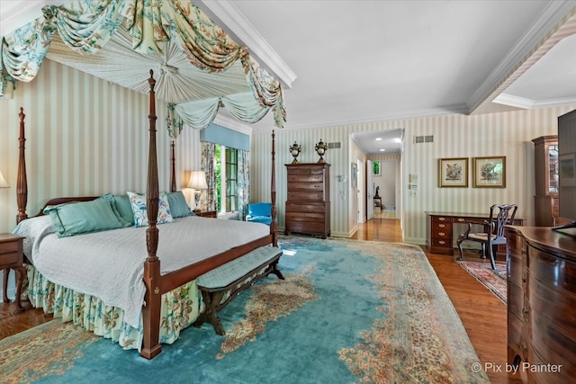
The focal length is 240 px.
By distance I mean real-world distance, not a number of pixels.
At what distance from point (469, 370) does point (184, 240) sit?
232cm

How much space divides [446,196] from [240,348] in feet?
16.1

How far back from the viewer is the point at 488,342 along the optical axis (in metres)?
1.90

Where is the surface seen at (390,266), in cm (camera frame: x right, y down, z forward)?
(152, 111, 361)

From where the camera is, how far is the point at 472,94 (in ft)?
13.7

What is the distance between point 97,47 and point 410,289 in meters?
3.68

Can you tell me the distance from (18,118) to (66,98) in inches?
20.8

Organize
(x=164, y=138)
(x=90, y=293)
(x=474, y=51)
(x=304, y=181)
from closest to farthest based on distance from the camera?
1. (x=90, y=293)
2. (x=474, y=51)
3. (x=164, y=138)
4. (x=304, y=181)

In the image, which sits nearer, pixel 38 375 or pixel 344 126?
pixel 38 375

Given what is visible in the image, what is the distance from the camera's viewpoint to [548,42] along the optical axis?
235cm

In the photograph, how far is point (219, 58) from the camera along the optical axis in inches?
76.5

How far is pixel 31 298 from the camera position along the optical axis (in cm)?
244

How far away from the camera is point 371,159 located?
962cm

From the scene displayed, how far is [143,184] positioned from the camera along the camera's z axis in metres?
3.77

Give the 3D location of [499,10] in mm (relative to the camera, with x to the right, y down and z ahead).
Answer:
(1887, -1618, 2168)

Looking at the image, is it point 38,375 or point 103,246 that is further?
point 103,246

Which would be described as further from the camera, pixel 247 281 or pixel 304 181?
pixel 304 181

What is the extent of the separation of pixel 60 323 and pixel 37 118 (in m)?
2.19

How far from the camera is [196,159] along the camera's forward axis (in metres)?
4.80

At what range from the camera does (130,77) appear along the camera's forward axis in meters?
3.04

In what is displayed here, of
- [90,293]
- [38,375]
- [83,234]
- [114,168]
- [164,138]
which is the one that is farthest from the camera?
[164,138]

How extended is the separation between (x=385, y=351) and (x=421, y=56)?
10.4 ft

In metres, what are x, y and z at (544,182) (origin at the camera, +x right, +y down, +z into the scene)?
(4.32, -0.17, 4.11)
